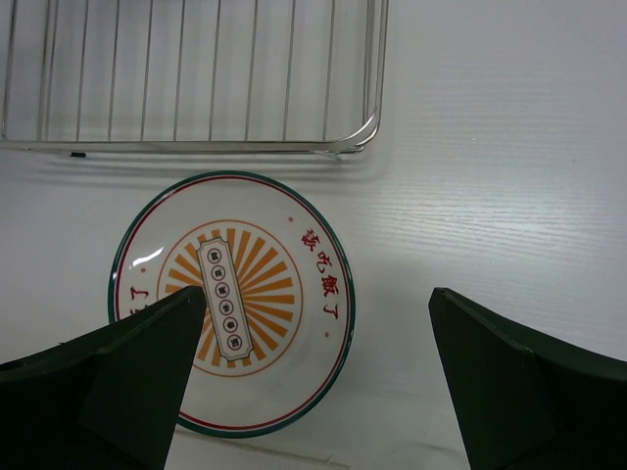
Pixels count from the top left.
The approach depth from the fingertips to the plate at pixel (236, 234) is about 12.0 cm.
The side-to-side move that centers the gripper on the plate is 6.2 cm to the left.
